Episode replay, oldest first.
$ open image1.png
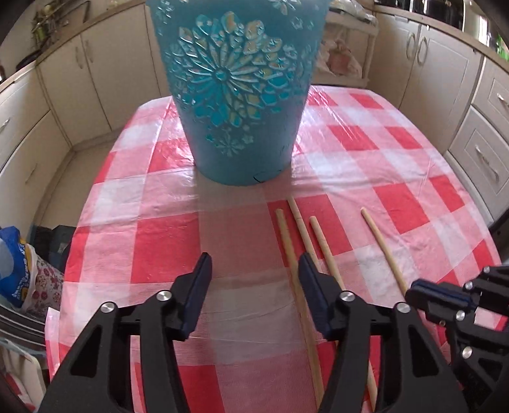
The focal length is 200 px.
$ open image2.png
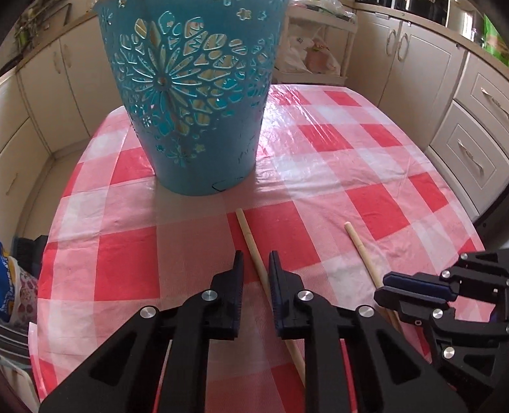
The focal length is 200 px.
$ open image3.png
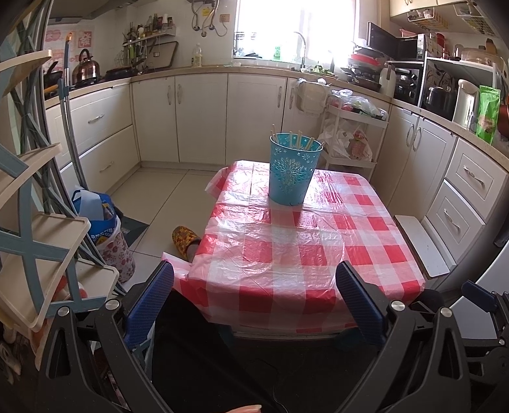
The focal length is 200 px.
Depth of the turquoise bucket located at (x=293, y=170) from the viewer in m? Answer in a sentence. From where the picture was taken, the turquoise bucket located at (x=293, y=170) is about 0.450 metres away.
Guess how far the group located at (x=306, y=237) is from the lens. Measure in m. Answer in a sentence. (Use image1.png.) The group located at (x=306, y=237) lies at roughly 0.142 metres from the camera.
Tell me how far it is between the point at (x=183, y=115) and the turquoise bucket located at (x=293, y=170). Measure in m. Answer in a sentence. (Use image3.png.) The turquoise bucket located at (x=293, y=170) lies at a distance from the point at (x=183, y=115) of about 1.117 metres.
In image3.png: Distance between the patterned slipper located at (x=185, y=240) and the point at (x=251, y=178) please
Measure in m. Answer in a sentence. The straight-line distance between the patterned slipper located at (x=185, y=240) and the point at (x=251, y=178) is 0.450 metres.
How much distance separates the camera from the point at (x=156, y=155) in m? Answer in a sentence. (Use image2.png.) Seen from the camera, the point at (x=156, y=155) lies at a depth of 0.129 metres.
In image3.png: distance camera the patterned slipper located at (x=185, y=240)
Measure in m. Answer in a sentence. The image puts the patterned slipper located at (x=185, y=240) at a depth of 0.853 metres.
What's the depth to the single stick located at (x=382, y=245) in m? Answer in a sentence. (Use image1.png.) Measured from the camera, the single stick located at (x=382, y=245) is 0.138 metres away.
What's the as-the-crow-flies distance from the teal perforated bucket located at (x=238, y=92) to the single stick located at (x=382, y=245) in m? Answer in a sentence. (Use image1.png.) From the teal perforated bucket located at (x=238, y=92) to the single stick located at (x=382, y=245) it is 0.154 metres.
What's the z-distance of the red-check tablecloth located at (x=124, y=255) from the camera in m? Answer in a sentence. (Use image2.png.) Along the camera's viewing axis, the red-check tablecloth located at (x=124, y=255) is 0.123 metres out.
